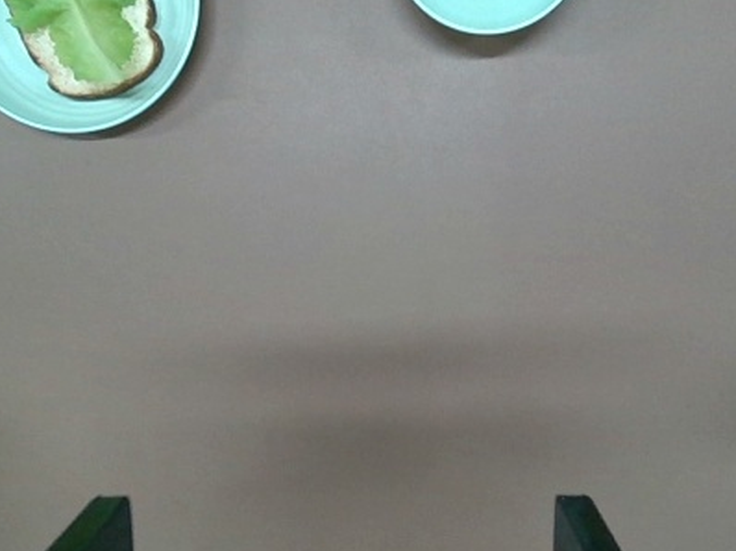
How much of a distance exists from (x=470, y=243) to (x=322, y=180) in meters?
0.12

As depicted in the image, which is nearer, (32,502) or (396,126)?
(396,126)

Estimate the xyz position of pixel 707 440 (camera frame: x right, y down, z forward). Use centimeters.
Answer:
(26.8, 13.1, 56.3)

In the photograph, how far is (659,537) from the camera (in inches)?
22.71

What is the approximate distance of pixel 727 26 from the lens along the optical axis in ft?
1.69

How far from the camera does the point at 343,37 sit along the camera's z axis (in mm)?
537

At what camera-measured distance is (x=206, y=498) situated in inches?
23.63

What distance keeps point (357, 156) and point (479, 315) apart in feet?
0.51

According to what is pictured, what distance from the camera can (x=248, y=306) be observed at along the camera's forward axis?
1.881ft

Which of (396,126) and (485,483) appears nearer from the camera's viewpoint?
(396,126)

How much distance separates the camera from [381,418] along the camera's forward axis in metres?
0.58

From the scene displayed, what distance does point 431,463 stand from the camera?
0.58m

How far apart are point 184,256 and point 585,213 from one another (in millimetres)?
315

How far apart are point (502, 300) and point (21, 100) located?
0.40 meters

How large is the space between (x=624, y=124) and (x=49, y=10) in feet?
1.43

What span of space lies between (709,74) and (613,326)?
0.20 m

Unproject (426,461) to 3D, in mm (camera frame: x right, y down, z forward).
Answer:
(47, 149, 582)

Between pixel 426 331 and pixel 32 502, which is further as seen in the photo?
pixel 32 502

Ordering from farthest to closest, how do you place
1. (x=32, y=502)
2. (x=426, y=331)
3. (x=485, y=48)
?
1. (x=32, y=502)
2. (x=426, y=331)
3. (x=485, y=48)

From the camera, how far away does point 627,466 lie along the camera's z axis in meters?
0.57

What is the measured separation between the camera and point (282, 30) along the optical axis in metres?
0.54

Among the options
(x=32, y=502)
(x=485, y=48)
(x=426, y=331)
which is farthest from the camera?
(x=32, y=502)

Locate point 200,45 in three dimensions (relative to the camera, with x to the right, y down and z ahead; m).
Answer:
(-0.129, -0.177, 0.546)
